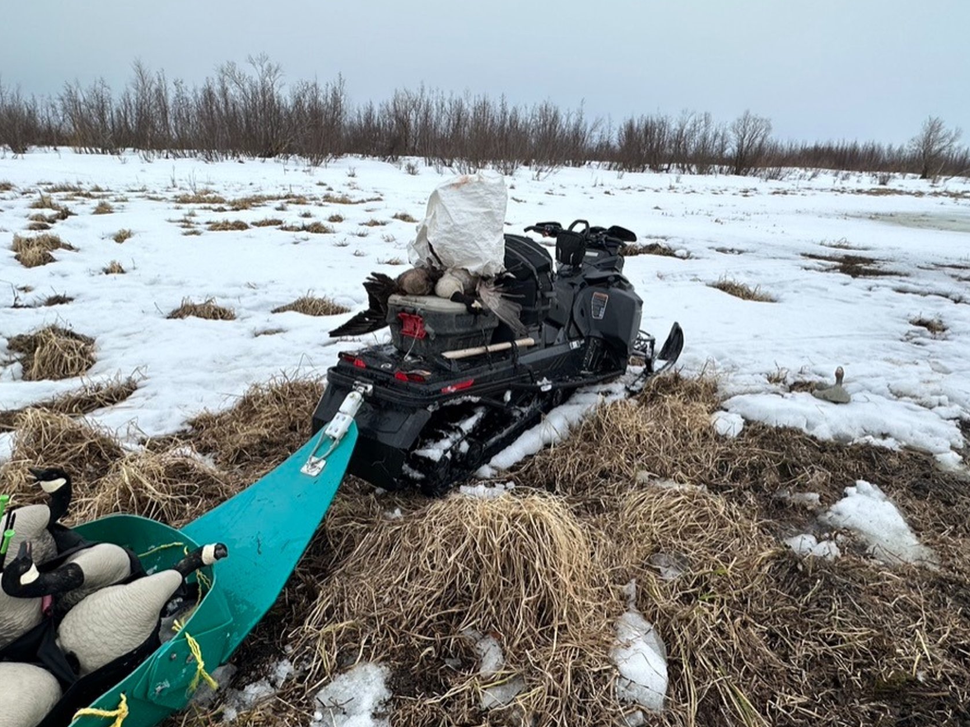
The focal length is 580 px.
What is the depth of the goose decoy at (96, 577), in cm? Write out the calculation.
Endpoints: (55, 601), (133, 560)
Real span ≈ 26.4 cm
Span in pixels = √((133 − 55)² + (601 − 560)²) = 88 px
Depth = focal length × real span / span in pixels = 580 × 26.4 / 88 = 174.0 cm
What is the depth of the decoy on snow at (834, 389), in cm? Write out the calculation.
Endpoints: (812, 393), (849, 393)
Real span ≈ 25.9 cm
Span in pixels = 849 − 812 = 37 px
Depth = focal length × real span / span in pixels = 580 × 25.9 / 37 = 406.0 cm
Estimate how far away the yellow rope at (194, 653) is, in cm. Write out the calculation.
Endpoints: (176, 620), (213, 691)
Real span ≈ 23.6 cm
Span in pixels = √((213 − 176)² + (691 − 620)²) = 80 px
Depth = focal length × real span / span in pixels = 580 × 23.6 / 80 = 171.1 cm
